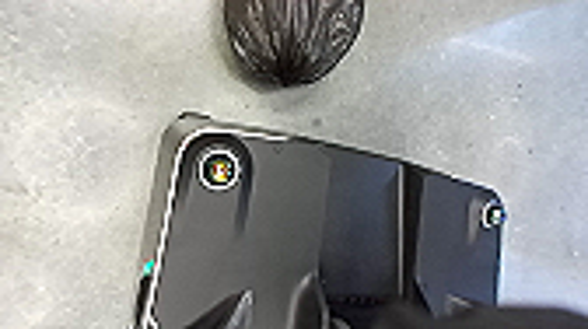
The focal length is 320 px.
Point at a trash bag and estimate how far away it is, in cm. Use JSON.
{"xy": [288, 40], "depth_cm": 56.5}
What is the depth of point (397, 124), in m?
0.908
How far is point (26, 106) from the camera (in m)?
0.604
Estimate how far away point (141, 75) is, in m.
0.651
